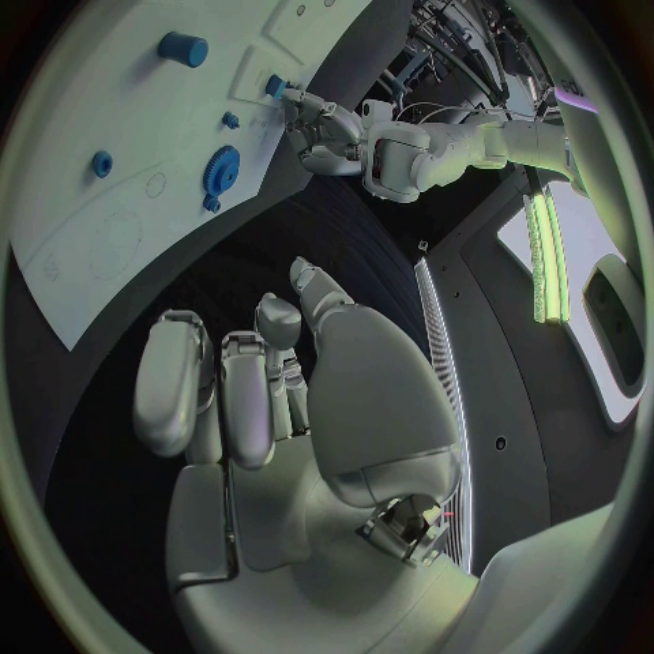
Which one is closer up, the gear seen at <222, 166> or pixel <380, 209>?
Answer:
The gear seen at <222, 166>.
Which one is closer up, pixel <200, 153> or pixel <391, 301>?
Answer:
Pixel <200, 153>.
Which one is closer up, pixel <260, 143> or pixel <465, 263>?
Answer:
Pixel <260, 143>.
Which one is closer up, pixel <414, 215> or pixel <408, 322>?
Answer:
Pixel <408, 322>.
